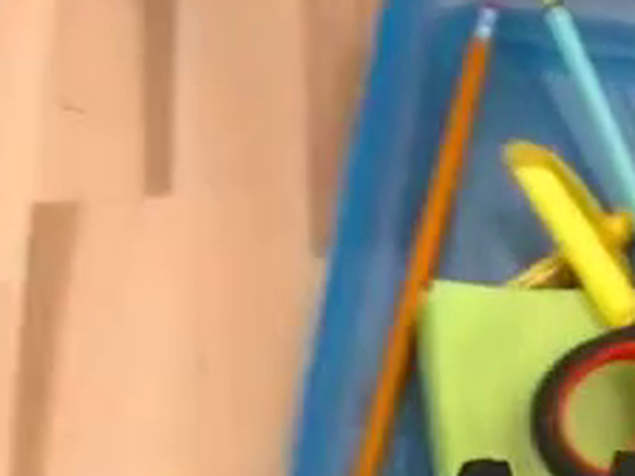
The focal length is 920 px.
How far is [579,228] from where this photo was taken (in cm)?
26.6

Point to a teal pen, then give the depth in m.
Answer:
(582, 69), 0.292 m

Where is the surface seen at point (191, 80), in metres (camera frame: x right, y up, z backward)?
(-0.041, 0.052, -0.334)

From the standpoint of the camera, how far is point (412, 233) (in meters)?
0.296

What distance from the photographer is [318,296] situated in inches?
11.36

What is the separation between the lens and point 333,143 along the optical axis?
1.038 ft

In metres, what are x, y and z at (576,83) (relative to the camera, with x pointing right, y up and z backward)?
(0.083, 0.049, -0.292)

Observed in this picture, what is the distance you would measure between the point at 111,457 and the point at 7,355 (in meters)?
0.046

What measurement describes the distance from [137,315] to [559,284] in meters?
0.128

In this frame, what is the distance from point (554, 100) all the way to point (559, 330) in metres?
0.096

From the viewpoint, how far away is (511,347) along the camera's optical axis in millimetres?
252

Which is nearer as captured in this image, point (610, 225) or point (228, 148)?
point (610, 225)

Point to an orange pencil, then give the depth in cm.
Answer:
(423, 225), 29.2 cm

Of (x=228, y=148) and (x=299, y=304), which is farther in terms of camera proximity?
(x=228, y=148)

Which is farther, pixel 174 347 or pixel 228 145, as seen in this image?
pixel 228 145

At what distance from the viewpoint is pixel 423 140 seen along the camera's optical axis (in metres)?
0.312

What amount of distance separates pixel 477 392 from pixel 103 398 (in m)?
0.110

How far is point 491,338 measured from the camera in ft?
0.829

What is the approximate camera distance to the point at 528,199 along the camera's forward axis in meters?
0.298
